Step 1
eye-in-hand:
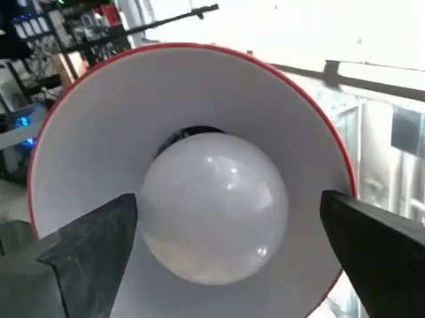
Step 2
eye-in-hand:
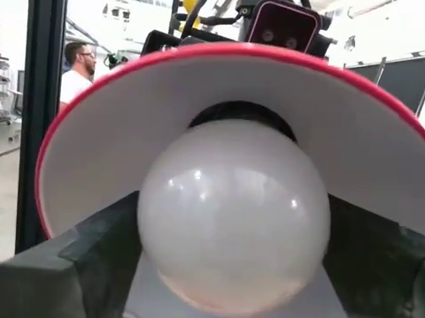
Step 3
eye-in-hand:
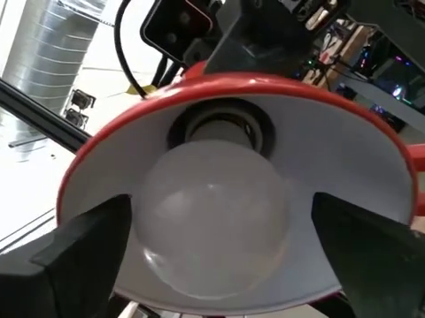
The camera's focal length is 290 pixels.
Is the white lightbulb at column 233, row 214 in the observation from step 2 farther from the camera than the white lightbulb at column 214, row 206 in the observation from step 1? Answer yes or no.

no

